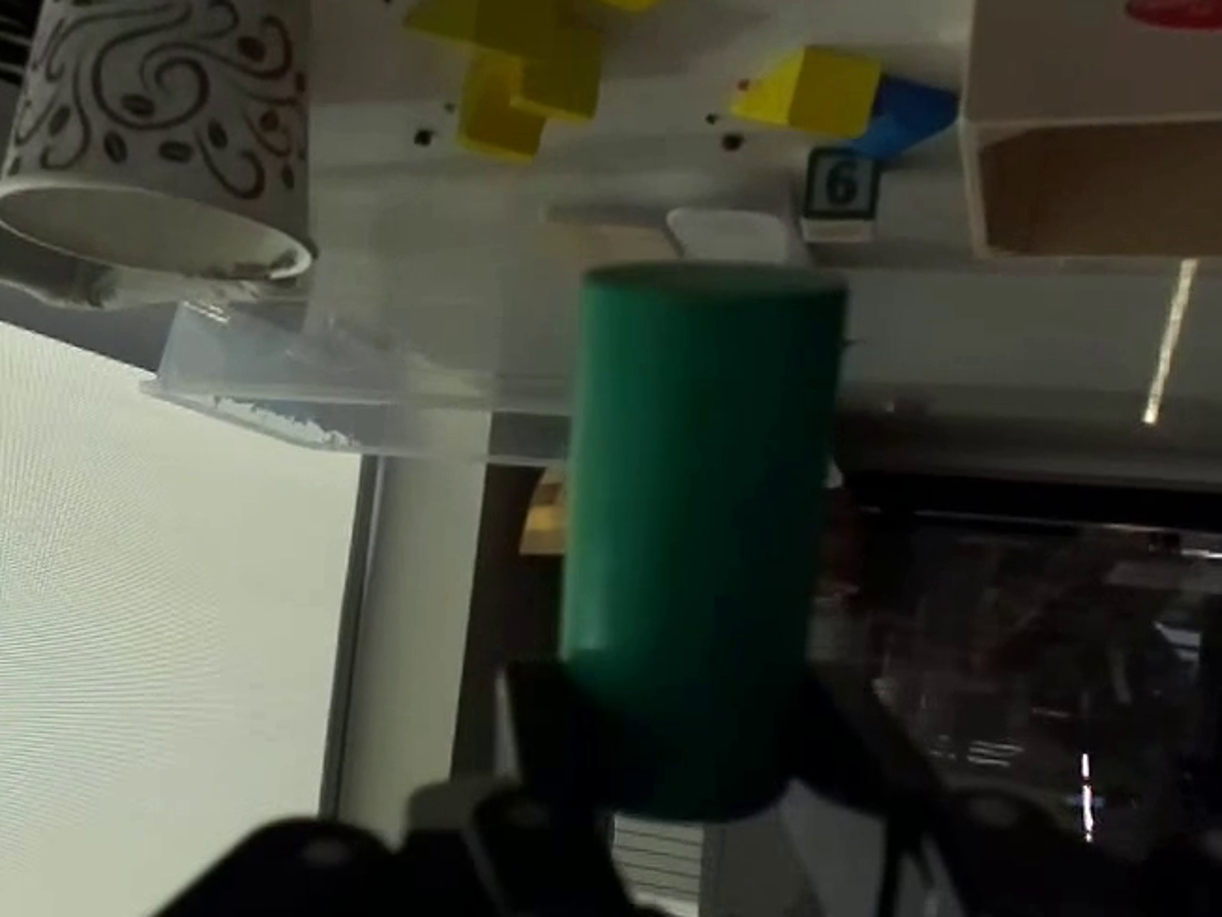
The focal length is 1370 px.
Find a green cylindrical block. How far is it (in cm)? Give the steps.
Pixel: (705, 509)
Edge pixels: (567, 532), (819, 549)
Span in pixels = sqrt((819 - 567)^2 + (549 - 532)^2) = 253 px
Actual span: about 2.8 cm
Depth = focal length * actual span / span in pixels = 1370 * 2.8 / 253 = 15.2 cm
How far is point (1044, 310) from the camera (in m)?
0.739
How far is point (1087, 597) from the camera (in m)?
1.328
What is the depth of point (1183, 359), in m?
0.812
